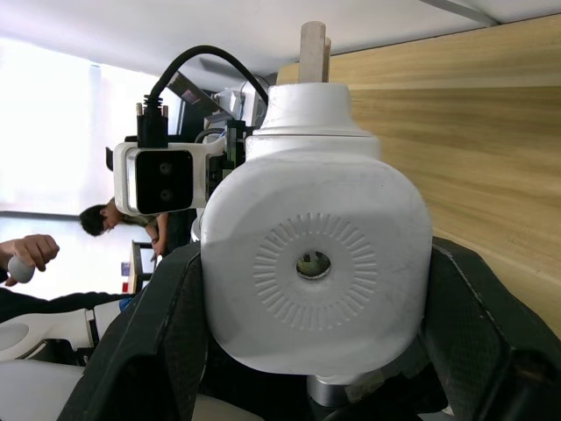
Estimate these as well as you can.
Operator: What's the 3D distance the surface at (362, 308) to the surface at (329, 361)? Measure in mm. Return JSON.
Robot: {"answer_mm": 17}
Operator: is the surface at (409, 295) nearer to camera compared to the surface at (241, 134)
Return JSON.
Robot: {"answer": true}
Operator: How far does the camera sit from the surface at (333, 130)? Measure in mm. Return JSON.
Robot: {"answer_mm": 86}
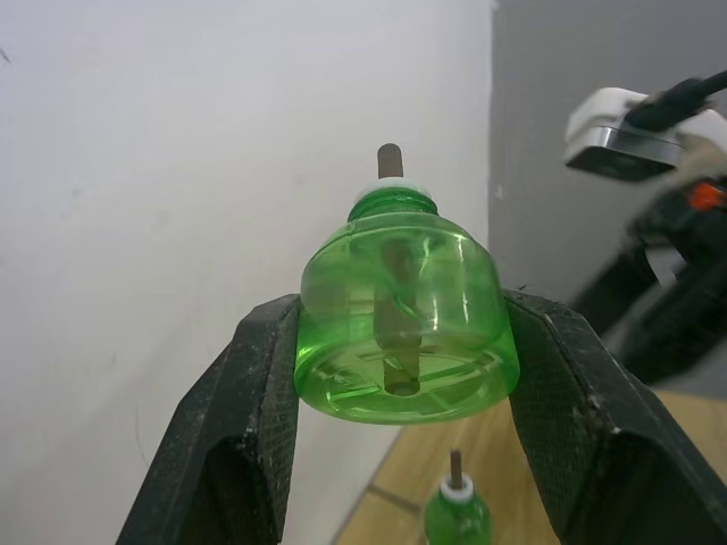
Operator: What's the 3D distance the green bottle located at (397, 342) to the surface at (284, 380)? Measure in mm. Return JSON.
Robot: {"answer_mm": 21}
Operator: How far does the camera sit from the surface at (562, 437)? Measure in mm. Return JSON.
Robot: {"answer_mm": 67}
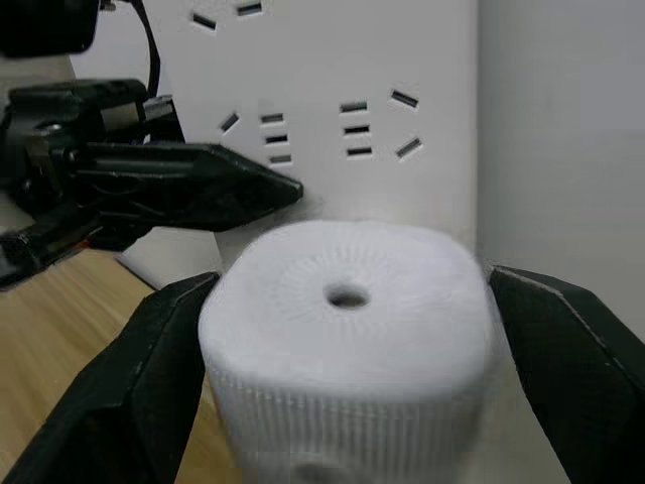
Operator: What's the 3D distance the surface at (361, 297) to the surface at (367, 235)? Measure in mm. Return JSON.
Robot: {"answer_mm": 18}
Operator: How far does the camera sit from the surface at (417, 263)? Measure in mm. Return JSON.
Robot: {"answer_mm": 91}
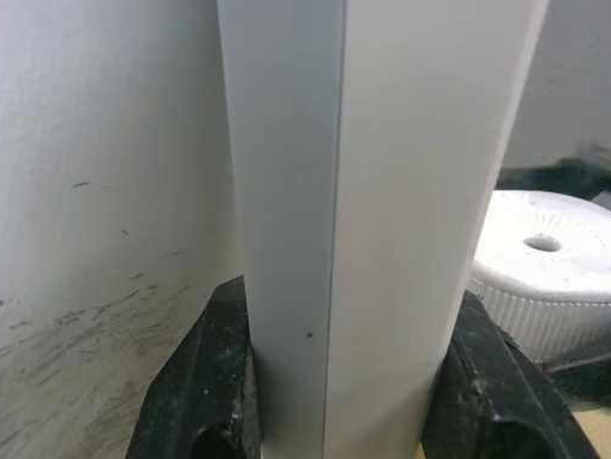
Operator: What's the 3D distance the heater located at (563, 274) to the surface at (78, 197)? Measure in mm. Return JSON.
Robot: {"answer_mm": 101}
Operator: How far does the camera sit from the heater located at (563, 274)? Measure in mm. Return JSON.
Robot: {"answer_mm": 105}
